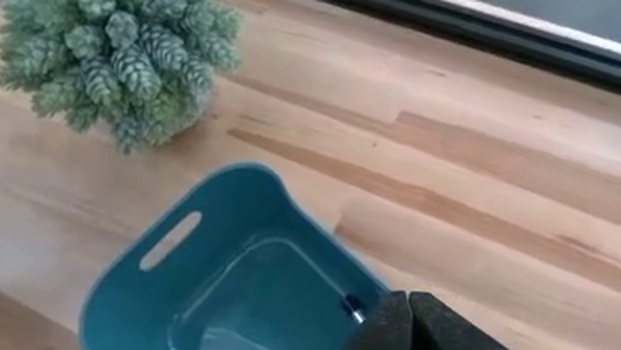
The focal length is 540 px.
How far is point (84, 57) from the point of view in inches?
13.33

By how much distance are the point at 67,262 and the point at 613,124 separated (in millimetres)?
417

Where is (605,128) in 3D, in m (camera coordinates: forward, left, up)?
(0.379, -0.214, 0.035)

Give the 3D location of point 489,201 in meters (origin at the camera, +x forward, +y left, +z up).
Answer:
(0.374, -0.127, -0.019)

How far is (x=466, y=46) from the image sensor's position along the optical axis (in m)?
0.431

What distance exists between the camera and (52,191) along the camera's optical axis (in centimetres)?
44.9

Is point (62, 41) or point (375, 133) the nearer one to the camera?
point (62, 41)

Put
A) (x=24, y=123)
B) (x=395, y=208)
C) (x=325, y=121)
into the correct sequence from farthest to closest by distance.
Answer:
(x=24, y=123) > (x=325, y=121) > (x=395, y=208)

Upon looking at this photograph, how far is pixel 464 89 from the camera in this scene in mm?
415

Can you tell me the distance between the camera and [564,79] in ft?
1.320

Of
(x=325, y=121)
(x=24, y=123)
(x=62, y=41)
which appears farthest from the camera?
(x=24, y=123)

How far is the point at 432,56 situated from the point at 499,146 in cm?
9.4

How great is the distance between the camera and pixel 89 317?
0.308 metres

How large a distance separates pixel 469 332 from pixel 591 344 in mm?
299

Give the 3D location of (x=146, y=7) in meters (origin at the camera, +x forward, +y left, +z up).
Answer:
(0.341, 0.096, 0.098)

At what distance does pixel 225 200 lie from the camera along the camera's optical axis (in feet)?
1.128

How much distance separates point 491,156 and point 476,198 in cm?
3.5

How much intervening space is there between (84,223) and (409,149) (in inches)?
10.01

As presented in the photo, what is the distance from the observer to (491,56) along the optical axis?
423 mm

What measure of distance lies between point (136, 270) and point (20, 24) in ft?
0.550

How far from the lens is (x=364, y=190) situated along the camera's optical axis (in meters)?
0.397

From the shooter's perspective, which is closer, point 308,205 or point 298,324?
point 298,324
